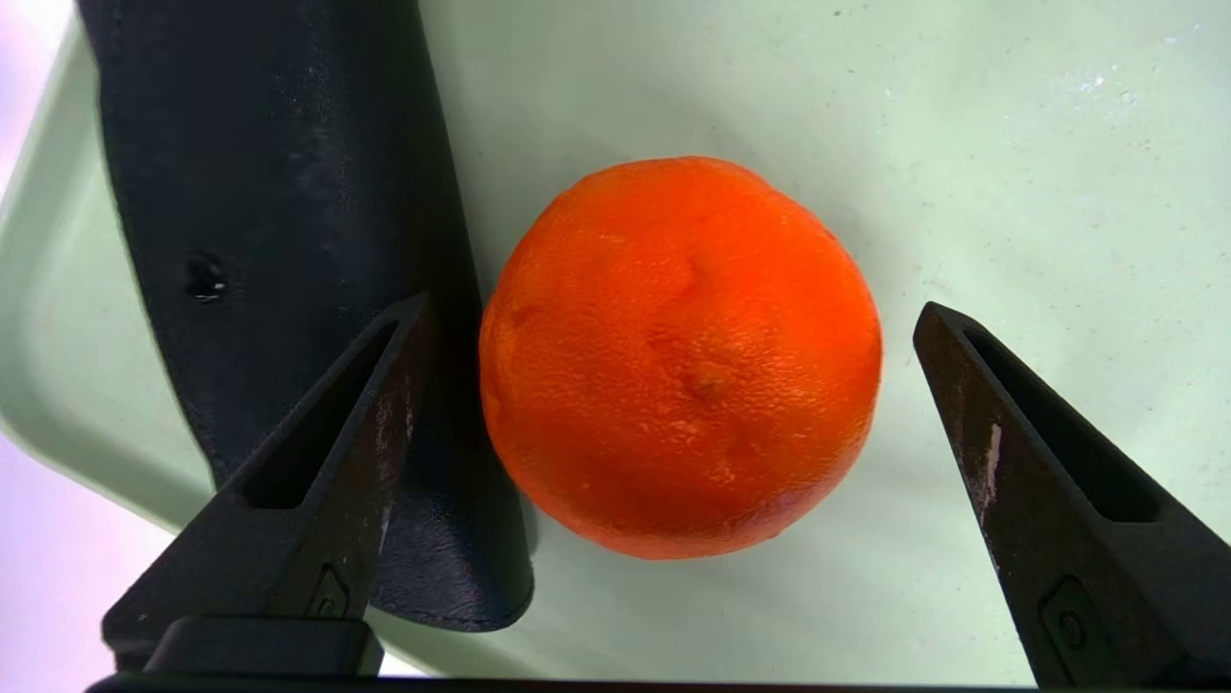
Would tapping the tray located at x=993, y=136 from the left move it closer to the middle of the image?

no

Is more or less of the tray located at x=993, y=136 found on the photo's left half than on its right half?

less

